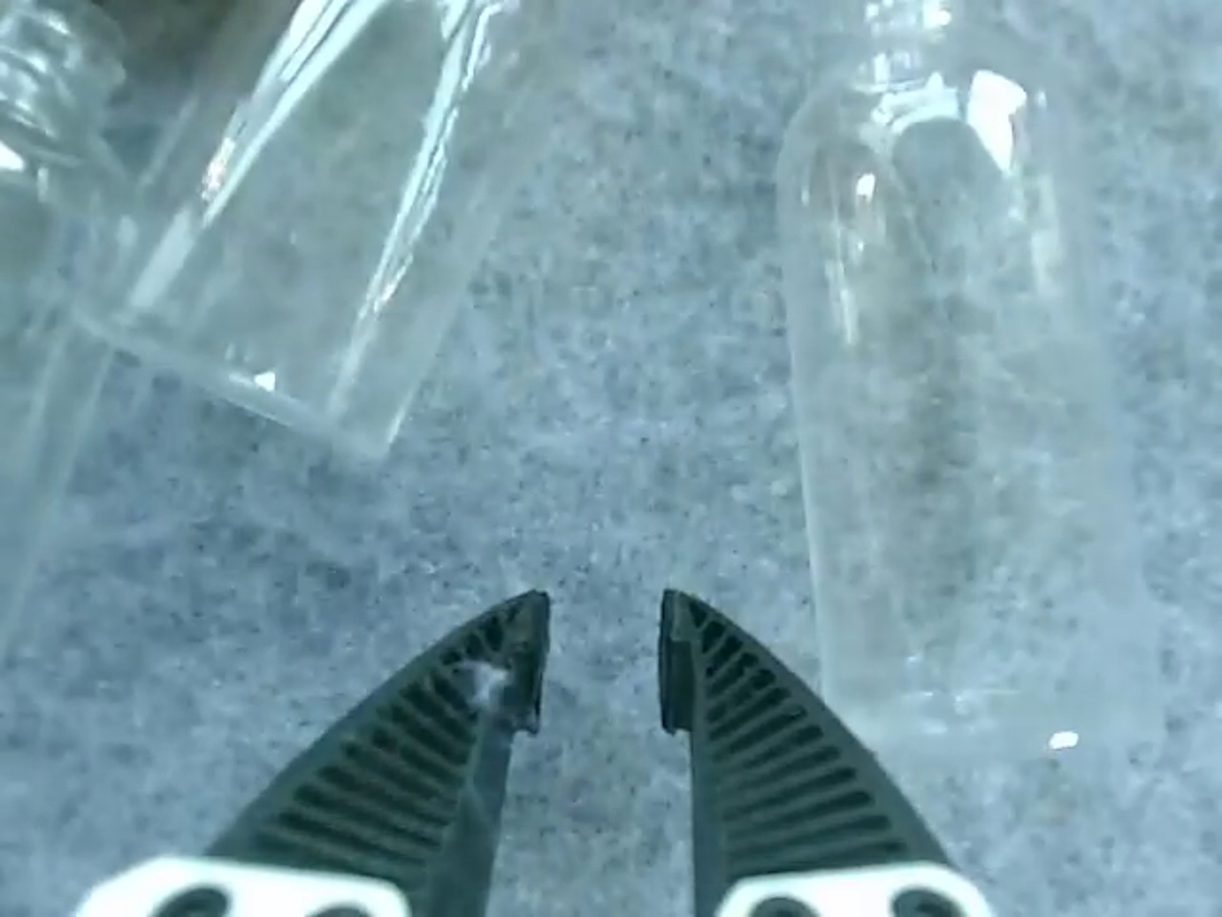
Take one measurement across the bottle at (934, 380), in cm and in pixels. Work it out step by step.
True span ≈ 5.3 cm
Edges: (794, 394), (1106, 364)
Span in the image = √((1106 - 794)² + (394 - 364)²) = 313 px
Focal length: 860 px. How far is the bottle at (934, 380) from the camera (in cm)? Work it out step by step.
Depth = focal length · true span / span in the image = 860 · 5.3 / 313 = 14.6 cm
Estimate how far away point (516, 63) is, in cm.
14.3
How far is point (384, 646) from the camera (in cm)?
13.1
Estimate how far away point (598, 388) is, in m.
0.14
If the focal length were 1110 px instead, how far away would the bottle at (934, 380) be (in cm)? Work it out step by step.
Depth = focal length · true span / span in the image = 1110 · 5.3 / 313 = 18.8 cm
